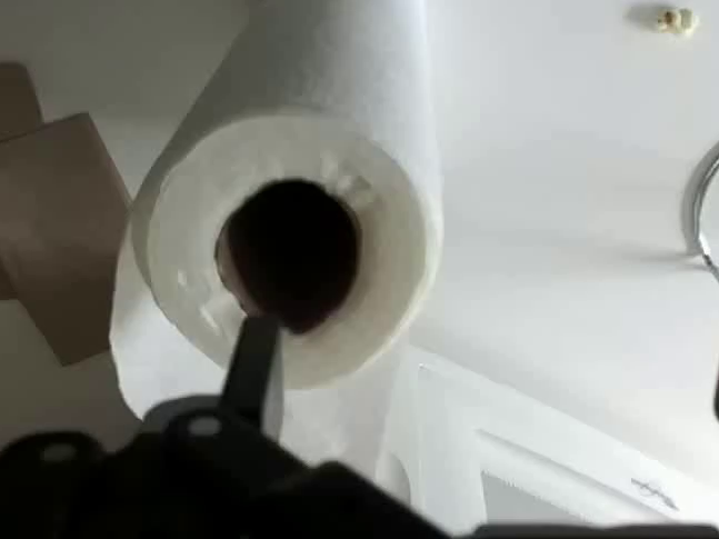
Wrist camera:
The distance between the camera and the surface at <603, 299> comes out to fifty-five centimetres.
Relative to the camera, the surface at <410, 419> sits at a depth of forty-eight centimetres.
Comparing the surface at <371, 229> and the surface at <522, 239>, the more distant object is the surface at <522, 239>.
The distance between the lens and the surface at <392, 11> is thirty-one centimetres.
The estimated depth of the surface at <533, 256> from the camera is fifty-three centimetres.
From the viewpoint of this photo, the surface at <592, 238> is fifty-three centimetres away.
